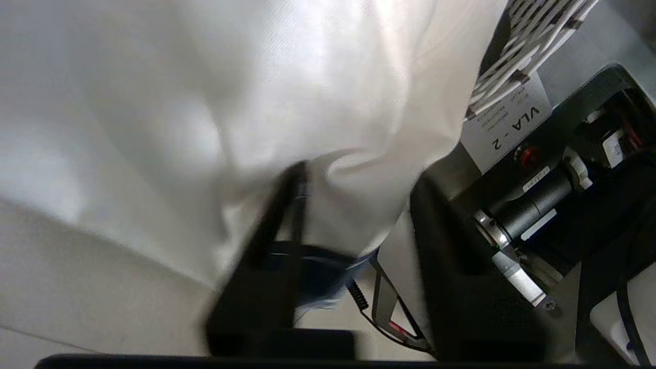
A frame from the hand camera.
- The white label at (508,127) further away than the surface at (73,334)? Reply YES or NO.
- NO.
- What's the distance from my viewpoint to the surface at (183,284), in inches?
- The camera is 24.1 inches from the surface at (183,284).
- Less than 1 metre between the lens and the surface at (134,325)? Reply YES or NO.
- YES.
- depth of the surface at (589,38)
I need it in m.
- Close to 0.331 metres.
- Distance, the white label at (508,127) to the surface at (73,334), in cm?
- The distance is about 75.4 centimetres.
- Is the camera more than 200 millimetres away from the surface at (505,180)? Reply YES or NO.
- YES.
